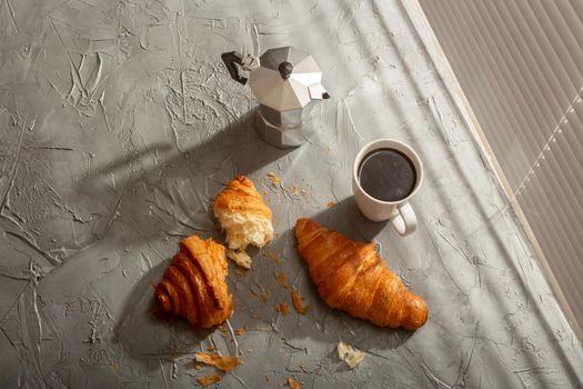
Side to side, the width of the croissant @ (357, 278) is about 7.4 centimeters.
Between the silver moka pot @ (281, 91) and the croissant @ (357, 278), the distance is 20.6 centimeters.
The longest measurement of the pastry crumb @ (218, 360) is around 4.7 centimeters.
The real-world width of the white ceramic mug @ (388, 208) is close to 7.1 centimeters.
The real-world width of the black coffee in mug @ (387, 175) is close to 6.0 centimeters.
